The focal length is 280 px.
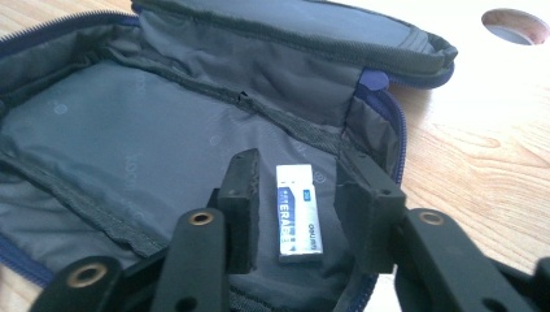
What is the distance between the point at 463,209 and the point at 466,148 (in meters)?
0.04

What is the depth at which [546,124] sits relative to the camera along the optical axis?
6.65 inches

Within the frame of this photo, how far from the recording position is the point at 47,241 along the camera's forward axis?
0.11 meters

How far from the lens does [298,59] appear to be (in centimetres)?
15.1

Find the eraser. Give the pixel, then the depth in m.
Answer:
(298, 212), 0.121 m

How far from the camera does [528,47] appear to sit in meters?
0.21

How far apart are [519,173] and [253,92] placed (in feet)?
0.51

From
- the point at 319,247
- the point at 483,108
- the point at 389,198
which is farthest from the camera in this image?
the point at 483,108

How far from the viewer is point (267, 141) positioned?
0.510 feet

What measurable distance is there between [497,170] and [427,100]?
57mm

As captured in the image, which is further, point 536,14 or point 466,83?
point 536,14

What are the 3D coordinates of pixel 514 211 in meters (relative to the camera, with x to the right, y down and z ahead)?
(0.120, 0.028, 0.140)

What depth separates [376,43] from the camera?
0.13 m

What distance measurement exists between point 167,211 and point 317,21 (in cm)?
13.2

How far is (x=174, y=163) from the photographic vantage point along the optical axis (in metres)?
0.15

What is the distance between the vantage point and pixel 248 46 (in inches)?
6.47

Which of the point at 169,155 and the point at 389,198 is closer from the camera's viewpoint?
the point at 389,198

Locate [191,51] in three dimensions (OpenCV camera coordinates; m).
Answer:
(-0.054, -0.067, 0.182)
